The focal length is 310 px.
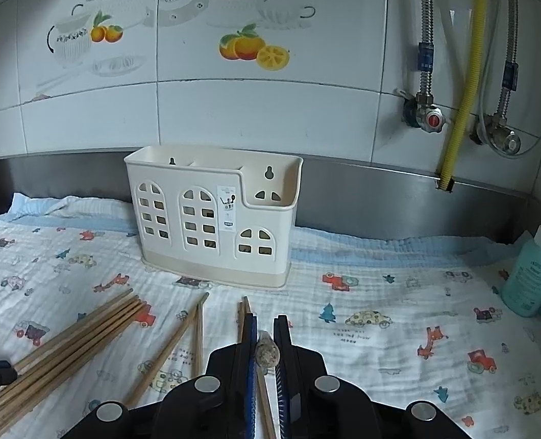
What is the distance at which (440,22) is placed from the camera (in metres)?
0.341

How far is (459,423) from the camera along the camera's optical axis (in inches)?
7.55

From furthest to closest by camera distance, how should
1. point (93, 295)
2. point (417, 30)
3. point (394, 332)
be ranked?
point (417, 30) → point (93, 295) → point (394, 332)

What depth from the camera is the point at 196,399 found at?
6.4 cm

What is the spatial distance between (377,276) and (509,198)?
0.951ft

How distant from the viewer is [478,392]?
0.222 meters

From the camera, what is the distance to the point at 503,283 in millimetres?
382

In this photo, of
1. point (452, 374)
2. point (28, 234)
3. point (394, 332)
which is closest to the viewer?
point (452, 374)

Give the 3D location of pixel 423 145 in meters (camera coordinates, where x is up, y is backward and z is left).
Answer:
(0.117, -0.432, -0.234)

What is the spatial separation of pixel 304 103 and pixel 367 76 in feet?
0.327

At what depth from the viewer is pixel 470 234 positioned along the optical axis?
0.458 m

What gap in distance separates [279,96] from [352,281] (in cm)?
27.4

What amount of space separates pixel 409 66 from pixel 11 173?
0.769 m

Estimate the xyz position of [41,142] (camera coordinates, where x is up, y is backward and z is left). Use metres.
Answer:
(0.165, -0.493, 0.454)

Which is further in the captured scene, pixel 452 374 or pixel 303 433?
pixel 452 374

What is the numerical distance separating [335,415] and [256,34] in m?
0.451

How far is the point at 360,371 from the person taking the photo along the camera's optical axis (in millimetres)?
259

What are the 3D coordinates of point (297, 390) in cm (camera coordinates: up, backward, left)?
(-4.3, -7.0, -0.7)

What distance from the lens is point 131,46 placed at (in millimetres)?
406

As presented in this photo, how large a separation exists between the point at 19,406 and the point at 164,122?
433 mm

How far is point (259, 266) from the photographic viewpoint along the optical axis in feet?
1.143

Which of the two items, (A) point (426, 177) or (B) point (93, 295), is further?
(A) point (426, 177)

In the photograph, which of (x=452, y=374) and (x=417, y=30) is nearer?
(x=452, y=374)
